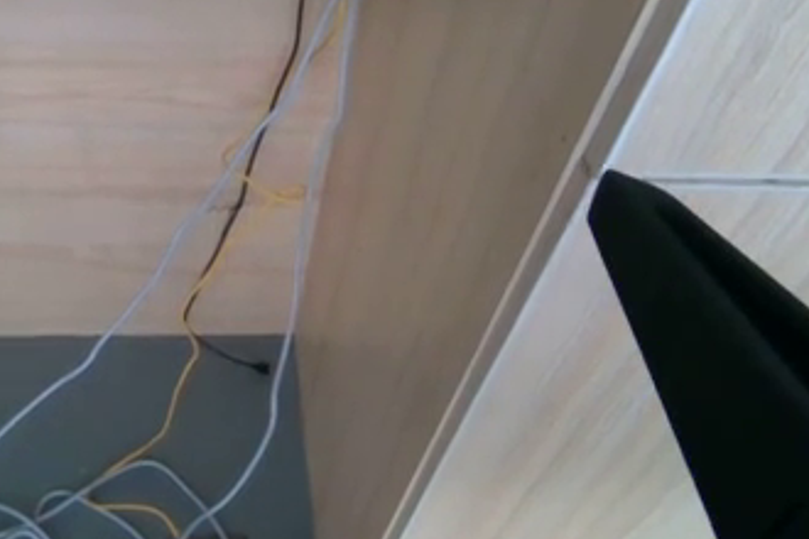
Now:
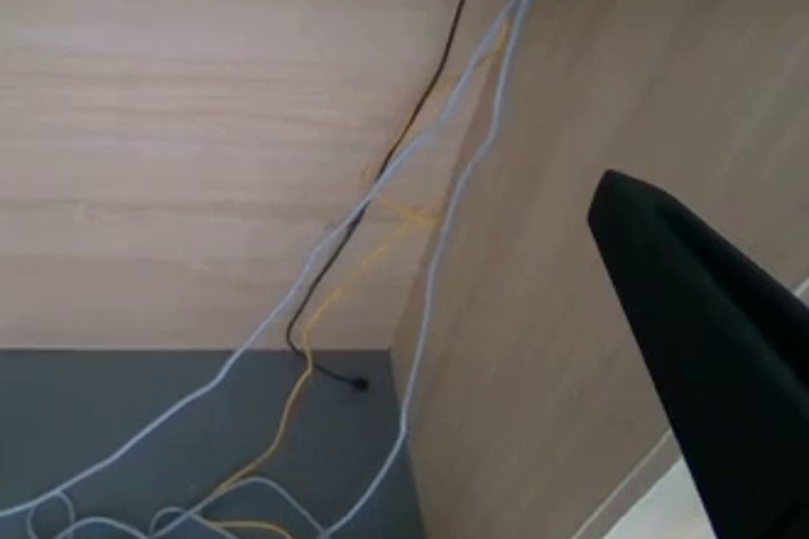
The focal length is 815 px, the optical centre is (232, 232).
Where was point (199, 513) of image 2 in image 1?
[86, 496]
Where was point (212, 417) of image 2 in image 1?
[107, 402]
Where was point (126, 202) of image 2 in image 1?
[3, 186]
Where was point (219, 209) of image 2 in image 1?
[98, 192]
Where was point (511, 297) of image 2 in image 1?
[361, 276]
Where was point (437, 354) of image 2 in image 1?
[318, 336]
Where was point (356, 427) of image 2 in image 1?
[252, 411]
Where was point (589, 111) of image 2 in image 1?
[405, 84]
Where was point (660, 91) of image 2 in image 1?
[447, 61]
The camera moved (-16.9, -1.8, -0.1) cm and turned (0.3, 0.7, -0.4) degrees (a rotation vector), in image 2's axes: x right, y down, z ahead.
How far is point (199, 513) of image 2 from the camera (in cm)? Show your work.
Match in image 1: (86, 496)
Lens distortion: small
Without the rotation = (86, 496) rotated by (-0.3, -0.7, 0.4) degrees = (74, 500)
Disparity in x = 74 - 199 = -125 px
Pixels from centre = 74 - 232 = -158 px
Depth = (focal length * move right - pixels from centre * move ahead) / disparity = (815 * (-16.9) - (-158) * (-0.1)) / (-125) = (-13773.5 - 15.8) / (-125) = -13789.3 / (-125) = 110.3 cm
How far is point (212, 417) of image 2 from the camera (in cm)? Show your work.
Match in image 1: (107, 402)
Lens distortion: small
Without the rotation = (107, 402) rotated by (-0.3, -0.7, 0.4) degrees = (95, 406)
Disparity in x = 95 - 212 = -117 px
Pixels from centre = 95 - 232 = -137 px
Depth = (focal length * move right - pixels from centre * move ahead) / disparity = (815 * (-16.9) - (-137) * (-0.1)) / (-117) = (-13773.5 - 13.7) / (-117) = -13787.2 / (-117) = 117.8 cm
